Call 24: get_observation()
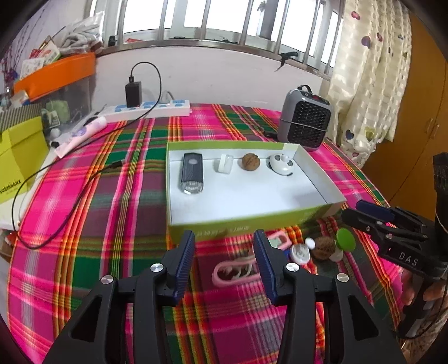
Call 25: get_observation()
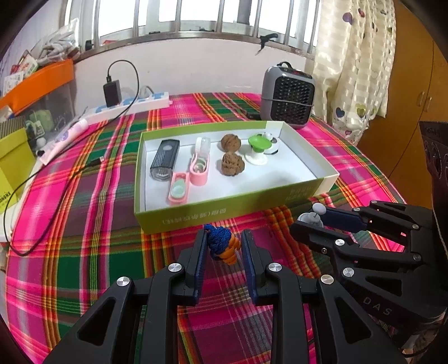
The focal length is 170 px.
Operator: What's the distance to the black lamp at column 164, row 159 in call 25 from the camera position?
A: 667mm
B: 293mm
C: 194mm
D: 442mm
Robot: C
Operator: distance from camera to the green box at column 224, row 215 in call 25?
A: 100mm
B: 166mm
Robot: B
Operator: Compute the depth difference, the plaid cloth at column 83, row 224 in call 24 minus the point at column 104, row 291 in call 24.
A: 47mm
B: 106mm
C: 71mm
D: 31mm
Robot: B
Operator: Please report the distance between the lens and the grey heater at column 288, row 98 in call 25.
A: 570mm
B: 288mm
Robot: B
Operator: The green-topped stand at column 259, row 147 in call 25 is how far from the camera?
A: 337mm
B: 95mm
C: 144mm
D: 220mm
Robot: D
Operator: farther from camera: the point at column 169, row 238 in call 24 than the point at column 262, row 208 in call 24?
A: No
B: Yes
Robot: A
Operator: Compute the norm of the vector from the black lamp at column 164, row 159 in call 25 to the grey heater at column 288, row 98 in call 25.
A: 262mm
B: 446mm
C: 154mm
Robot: A
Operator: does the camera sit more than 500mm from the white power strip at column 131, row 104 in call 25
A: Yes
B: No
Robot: B
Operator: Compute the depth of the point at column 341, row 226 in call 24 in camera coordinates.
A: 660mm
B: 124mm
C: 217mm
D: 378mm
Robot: C
